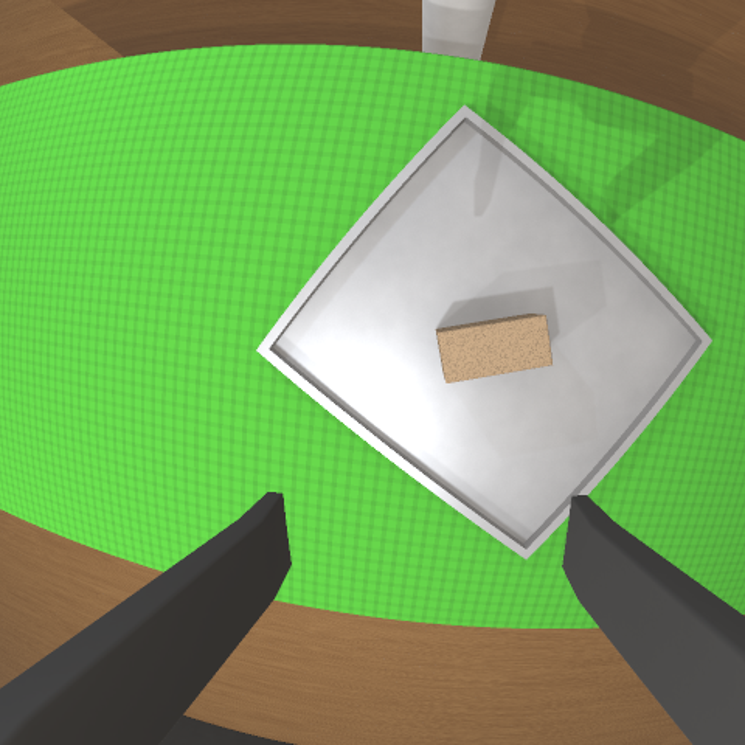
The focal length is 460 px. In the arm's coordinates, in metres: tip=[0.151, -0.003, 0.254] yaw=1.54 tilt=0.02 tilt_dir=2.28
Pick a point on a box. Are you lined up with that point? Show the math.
Box: at (494, 346)
Going straight down, the gripper lands at: (422, 375)
Error right in the picture ≈ 0.051 m
Error up in the picture ≈ 0.029 m
Picture right, in the arm's axes = (cos(yaw), sin(yaw)) = (cos(1.54), sin(1.54)) = (0.031, 1.000)
Picture up, in the arm's axes = (-sin(yaw), cos(yaw)) = (-1.000, 0.031)
Move = error right × picture right + error up × picture up = 0.051 × (0.031, 1.000) + 0.029 × (-1.000, 0.031) = (-0.027, 0.052) m
New position = tip + move = (0.151, -0.003) + (-0.027, 0.052) = (0.124, 0.049) m
Distance to move = √((-0.027)² + 0.052²) = 0.059 m
Lined up (within 0.02 m)? 0.059 ≥ 0.02, so no
